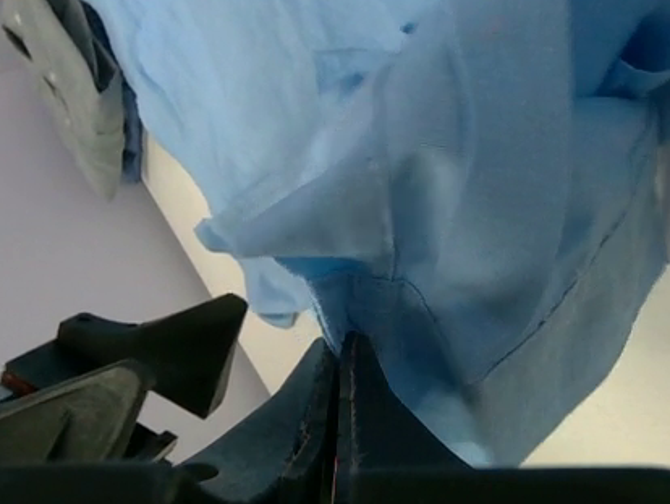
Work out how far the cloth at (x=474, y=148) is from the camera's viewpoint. Approximately 0.125 metres.
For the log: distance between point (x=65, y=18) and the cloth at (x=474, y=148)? They're about 0.580 metres apart.
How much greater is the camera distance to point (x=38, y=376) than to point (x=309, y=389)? Roughly 0.210 metres farther from the camera.
